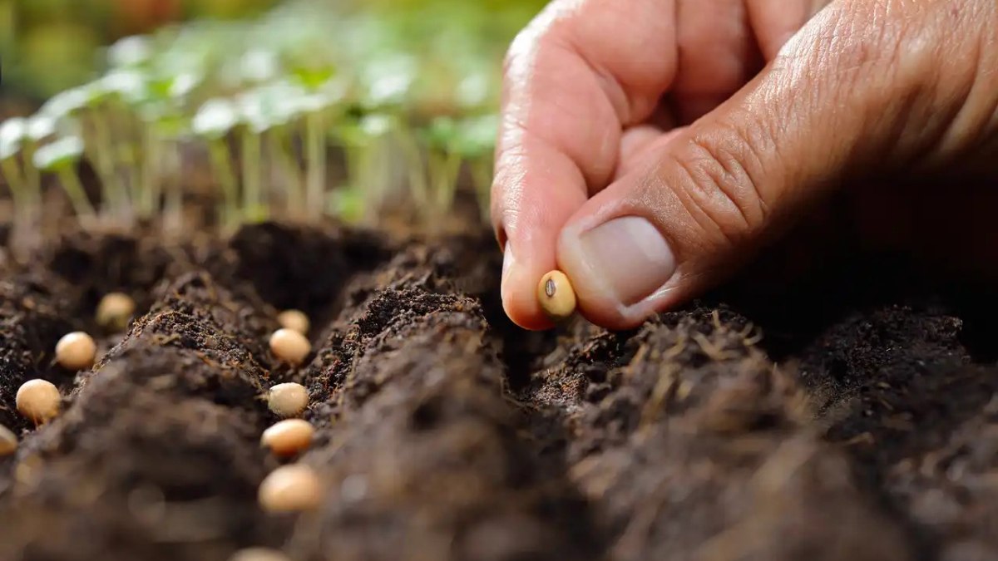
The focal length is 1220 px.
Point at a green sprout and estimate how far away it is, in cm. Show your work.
Location: (163, 137)
Edges: (149, 218), (174, 74)
Apparent size = sqrt((174 - 149)^2 + (218 - 74)^2) = 146 px
Physical size ≈ 4.0 cm
Distance from the camera = focal length * physical size / apparent size = 1220 * 4.0 / 146 = 33.4 cm
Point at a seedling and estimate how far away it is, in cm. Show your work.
Location: (219, 152)
Edges: (211, 100), (231, 227)
Apparent size = sqrt((231 - 211)^2 + (227 - 100)^2) = 129 px
Physical size ≈ 3.4 cm
Distance from the camera = focal length * physical size / apparent size = 1220 * 3.4 / 129 = 32.2 cm
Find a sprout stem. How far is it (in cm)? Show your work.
Location: (108, 168)
Edges: (95, 113), (120, 218)
Apparent size = sqrt((120 - 95)^2 + (218 - 113)^2) = 108 px
Physical size ≈ 3.2 cm
Distance from the camera = focal length * physical size / apparent size = 1220 * 3.2 / 108 = 36.1 cm
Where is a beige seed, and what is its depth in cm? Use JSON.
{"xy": [290, 489], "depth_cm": 18.1}
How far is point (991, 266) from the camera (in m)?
0.271
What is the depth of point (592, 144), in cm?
26.7
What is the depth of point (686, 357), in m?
0.193
